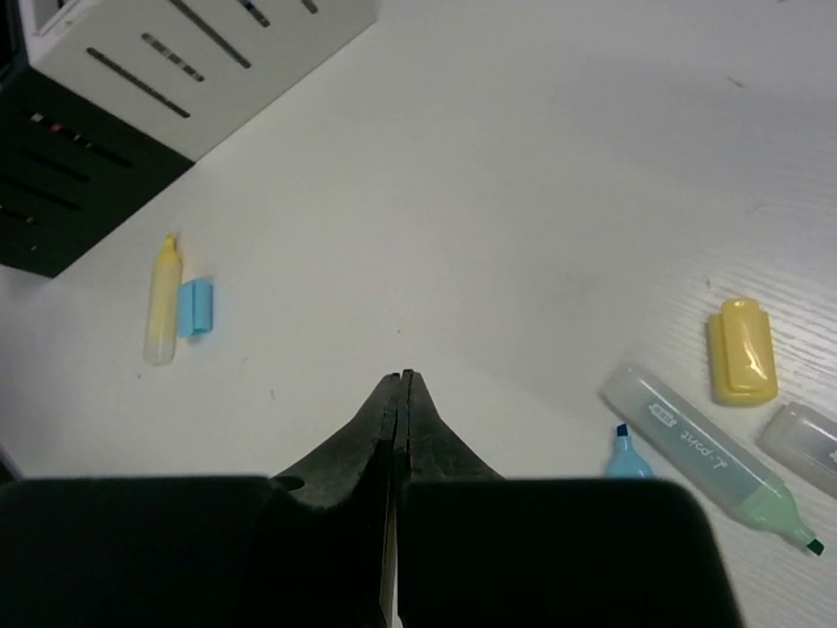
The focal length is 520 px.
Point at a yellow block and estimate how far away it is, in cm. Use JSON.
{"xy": [742, 363], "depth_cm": 22.2}
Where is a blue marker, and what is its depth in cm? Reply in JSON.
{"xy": [625, 463], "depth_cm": 23.9}
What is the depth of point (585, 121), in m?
0.293
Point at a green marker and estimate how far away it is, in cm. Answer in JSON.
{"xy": [753, 496], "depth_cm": 21.4}
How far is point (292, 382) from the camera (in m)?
0.338
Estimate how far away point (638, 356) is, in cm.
25.5
